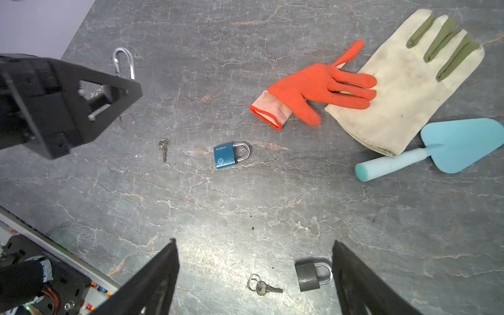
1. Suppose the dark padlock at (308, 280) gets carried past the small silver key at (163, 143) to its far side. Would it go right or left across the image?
left
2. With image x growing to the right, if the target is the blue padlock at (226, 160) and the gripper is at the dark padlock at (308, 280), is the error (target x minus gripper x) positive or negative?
negative
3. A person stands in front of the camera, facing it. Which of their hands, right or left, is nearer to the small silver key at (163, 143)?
right
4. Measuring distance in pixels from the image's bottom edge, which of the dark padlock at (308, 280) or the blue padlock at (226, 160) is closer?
the dark padlock
